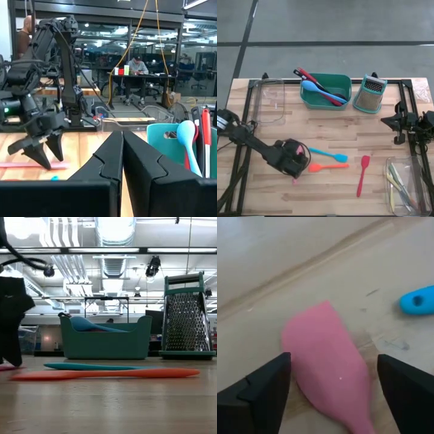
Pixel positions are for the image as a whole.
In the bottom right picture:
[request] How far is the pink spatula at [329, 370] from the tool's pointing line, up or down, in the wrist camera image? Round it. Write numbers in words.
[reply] Down by one centimetre.
